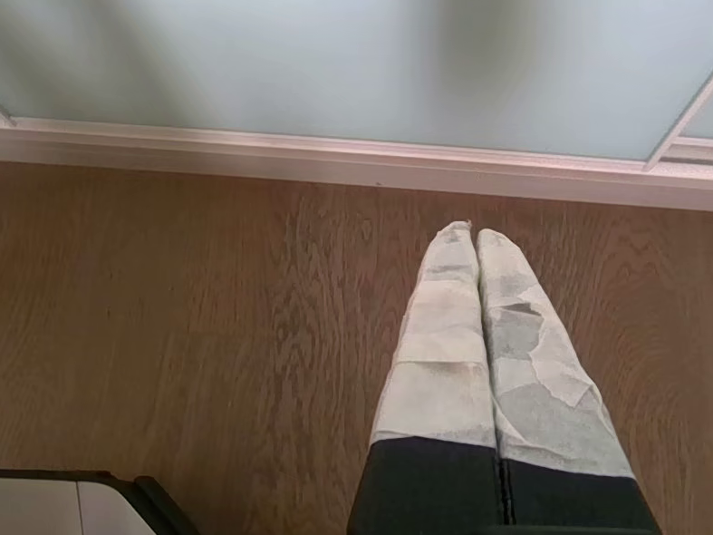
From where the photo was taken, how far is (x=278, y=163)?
807 mm

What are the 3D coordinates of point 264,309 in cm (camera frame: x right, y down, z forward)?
(-11.5, 5.5, 77.4)

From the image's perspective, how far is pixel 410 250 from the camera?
2.598 feet

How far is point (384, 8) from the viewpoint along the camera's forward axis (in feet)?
1.773

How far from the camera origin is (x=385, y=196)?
82.2 centimetres

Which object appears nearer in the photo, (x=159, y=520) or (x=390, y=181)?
(x=159, y=520)

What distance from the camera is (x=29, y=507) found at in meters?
0.457

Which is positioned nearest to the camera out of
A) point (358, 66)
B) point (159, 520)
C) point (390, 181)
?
point (159, 520)

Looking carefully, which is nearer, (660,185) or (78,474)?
(78,474)

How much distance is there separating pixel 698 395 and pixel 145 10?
2.520ft

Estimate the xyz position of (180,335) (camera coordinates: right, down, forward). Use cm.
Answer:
(-21.9, 8.6, 76.8)

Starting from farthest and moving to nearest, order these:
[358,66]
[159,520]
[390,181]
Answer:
[390,181] → [358,66] → [159,520]

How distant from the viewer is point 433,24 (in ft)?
1.810

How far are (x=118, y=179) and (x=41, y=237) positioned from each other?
0.404 ft

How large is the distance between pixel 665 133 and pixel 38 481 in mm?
712

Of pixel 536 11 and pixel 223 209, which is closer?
pixel 536 11

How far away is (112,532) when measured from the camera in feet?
1.485

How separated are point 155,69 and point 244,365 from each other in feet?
1.171

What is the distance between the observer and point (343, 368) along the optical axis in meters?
0.740

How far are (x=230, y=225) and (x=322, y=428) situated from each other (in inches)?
11.86

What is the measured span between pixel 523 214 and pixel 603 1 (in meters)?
0.342

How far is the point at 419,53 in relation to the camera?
0.589 meters

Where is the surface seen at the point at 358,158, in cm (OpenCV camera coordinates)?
(0.5, -14.3, 77.6)
